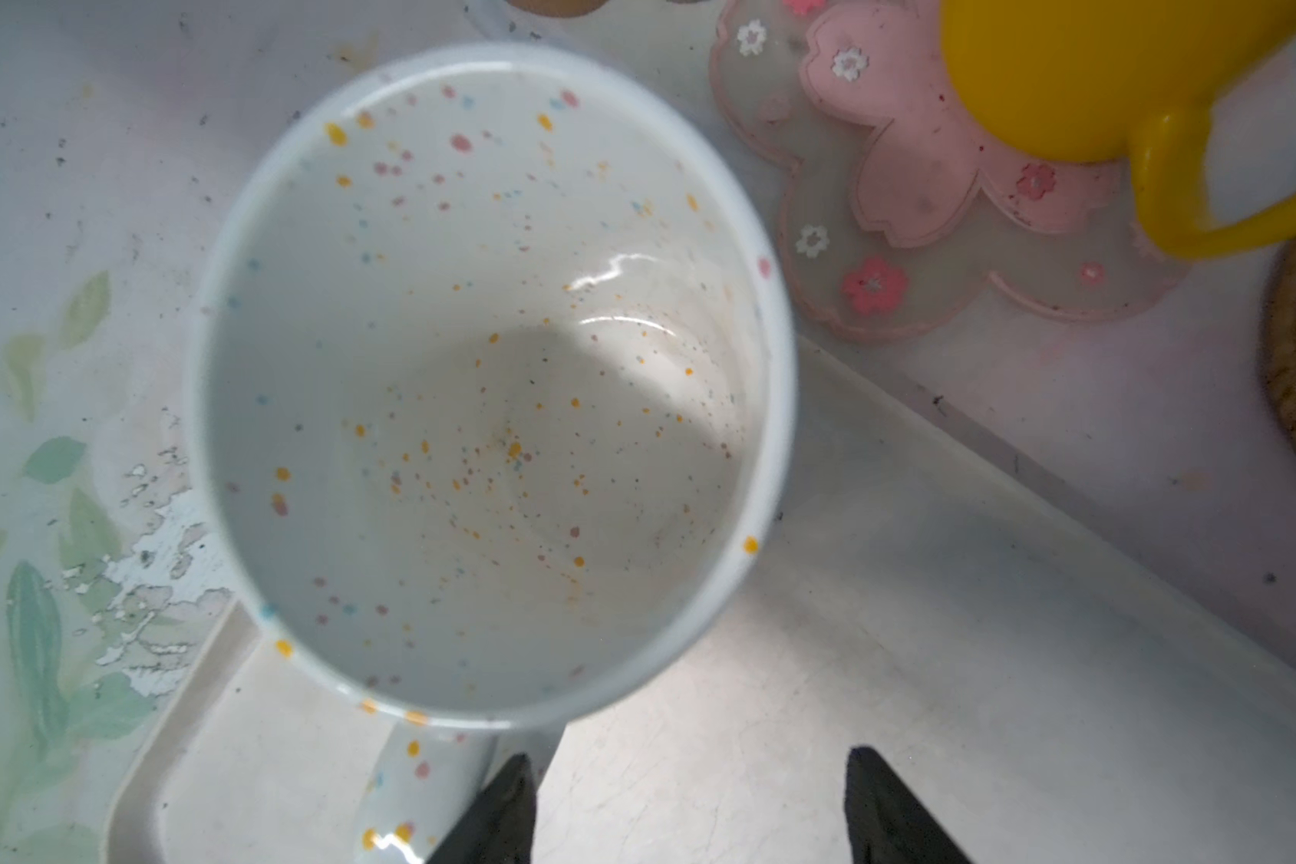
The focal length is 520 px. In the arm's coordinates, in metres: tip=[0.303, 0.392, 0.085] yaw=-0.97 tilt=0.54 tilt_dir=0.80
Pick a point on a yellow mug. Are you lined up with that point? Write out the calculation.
Yellow mug: pixel (1089, 81)
Going straight down, the gripper lands at: (707, 668)
Offset right in the picture ≈ 0.089 m
Offset up in the picture ≈ 0.137 m
Picture right, in the arm's axes = (cos(yaw), sin(yaw)) = (cos(-0.97), sin(-0.97)) = (0.565, -0.825)
Picture up, in the arm's axes = (-sin(yaw), cos(yaw)) = (0.825, 0.565)
Move = offset right * picture right + offset up * picture up = 0.089 * (0.565, -0.825) + 0.137 * (0.825, 0.565) = (0.163, 0.004) m
Goal = tip + move = (0.303, 0.392) + (0.163, 0.004) = (0.466, 0.396) m
Distance to move = sqrt(0.163^2 + 0.004^2) = 0.163 m
Lined up (within 0.02 m)? 0.163 >= 0.02, so no
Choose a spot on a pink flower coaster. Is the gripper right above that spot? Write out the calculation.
Pink flower coaster: pixel (833, 93)
Going straight down, the gripper lands at: (707, 668)
Offset right in the picture ≈ 0.040 m
Offset up in the picture ≈ 0.168 m
Picture right, in the arm's axes = (cos(yaw), sin(yaw)) = (cos(-0.97), sin(-0.97)) = (0.565, -0.825)
Picture up, in the arm's axes = (-sin(yaw), cos(yaw)) = (0.825, 0.565)
Move = offset right * picture right + offset up * picture up = 0.040 * (0.565, -0.825) + 0.168 * (0.825, 0.565) = (0.161, 0.062) m
Goal = tip + move = (0.303, 0.392) + (0.161, 0.062) = (0.464, 0.454) m
Distance to move = sqrt(0.161^2 + 0.062^2) = 0.173 m
Lined up (within 0.02 m)? 0.173 >= 0.02, so no
